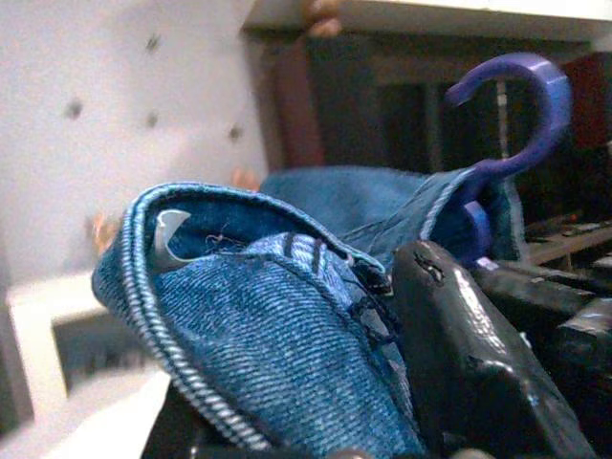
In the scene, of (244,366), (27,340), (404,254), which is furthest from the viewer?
(27,340)

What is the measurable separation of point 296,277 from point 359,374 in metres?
0.021

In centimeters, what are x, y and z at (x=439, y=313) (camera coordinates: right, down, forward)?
(2.4, 1.5, 7.0)

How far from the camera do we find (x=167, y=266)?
7.4cm

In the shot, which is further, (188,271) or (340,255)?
(340,255)

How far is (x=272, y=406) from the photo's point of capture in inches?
2.41

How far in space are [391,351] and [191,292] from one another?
0.151 ft

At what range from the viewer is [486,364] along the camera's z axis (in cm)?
6.2

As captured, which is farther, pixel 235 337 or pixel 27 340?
pixel 27 340

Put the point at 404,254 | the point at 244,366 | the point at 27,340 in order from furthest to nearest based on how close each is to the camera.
the point at 27,340 → the point at 404,254 → the point at 244,366

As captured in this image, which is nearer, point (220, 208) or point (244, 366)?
point (244, 366)

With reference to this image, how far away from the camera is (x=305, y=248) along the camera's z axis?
89 millimetres

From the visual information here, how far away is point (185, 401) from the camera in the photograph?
6.1 cm

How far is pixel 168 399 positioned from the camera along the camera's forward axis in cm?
6.3

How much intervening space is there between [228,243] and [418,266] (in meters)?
0.044

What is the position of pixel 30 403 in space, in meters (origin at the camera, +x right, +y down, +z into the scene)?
(-0.588, 0.367, 0.807)

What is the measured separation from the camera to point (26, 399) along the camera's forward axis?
0.805m

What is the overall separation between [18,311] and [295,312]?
0.957 meters

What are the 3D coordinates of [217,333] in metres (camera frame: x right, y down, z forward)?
(-0.015, 0.017, 0.064)

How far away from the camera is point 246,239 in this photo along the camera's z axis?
0.307ft

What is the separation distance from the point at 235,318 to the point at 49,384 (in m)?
0.986

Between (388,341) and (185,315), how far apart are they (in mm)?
46

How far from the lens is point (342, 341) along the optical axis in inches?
2.87
